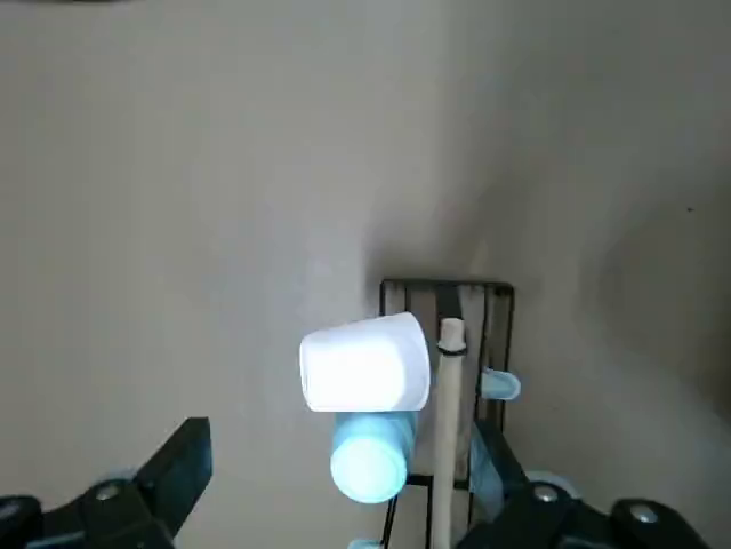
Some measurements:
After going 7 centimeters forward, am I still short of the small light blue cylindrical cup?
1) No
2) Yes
2
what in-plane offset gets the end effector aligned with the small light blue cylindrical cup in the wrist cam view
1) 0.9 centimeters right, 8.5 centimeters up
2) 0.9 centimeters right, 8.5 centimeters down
2
